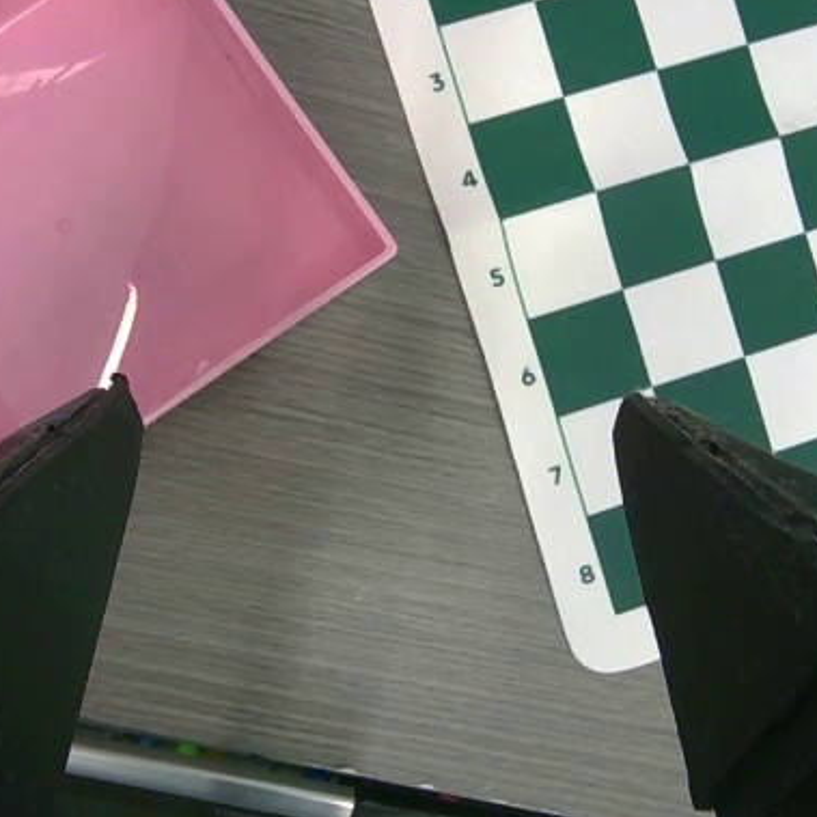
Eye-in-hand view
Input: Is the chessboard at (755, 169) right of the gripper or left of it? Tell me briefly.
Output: Hmm, right.
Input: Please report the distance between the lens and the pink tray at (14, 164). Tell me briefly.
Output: I'd say 29.0 cm.
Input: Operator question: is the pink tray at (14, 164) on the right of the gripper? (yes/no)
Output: No.
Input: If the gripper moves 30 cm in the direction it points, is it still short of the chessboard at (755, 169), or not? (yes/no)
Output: No.
